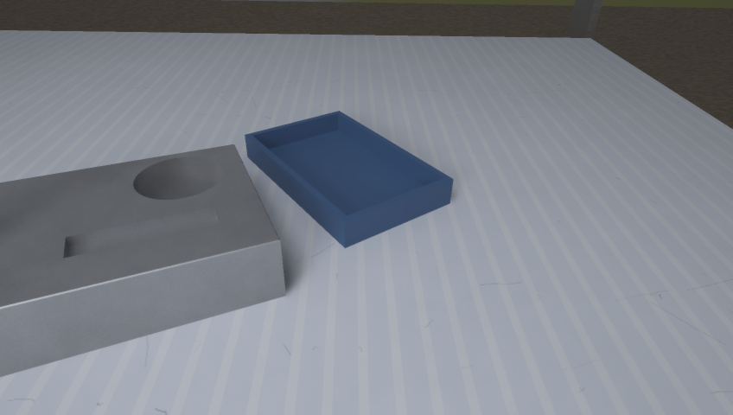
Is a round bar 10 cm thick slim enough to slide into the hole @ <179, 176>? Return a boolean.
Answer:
false
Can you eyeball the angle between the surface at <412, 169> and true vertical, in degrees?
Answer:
0
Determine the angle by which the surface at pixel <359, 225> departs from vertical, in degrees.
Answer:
0
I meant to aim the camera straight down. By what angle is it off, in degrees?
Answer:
56
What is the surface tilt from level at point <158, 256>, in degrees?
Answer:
0
